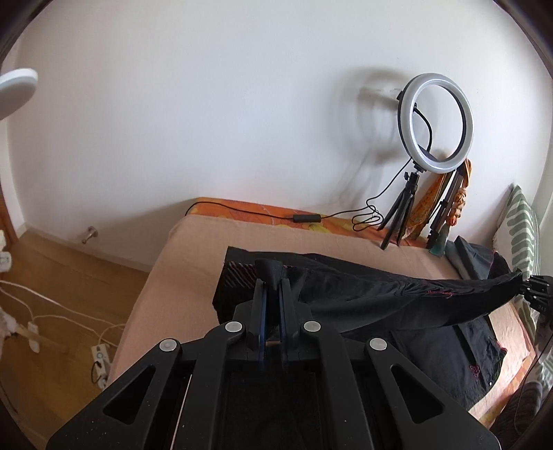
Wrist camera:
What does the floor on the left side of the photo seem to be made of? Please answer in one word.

Wood

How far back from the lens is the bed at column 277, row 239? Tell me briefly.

44.1 centimetres or so.

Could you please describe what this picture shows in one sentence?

A black gripper is positioned over dark fabric spread on a light pinkish-brown surface, with a ring light on a black tripod standing near a white wall.

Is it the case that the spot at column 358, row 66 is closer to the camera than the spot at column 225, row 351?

No.

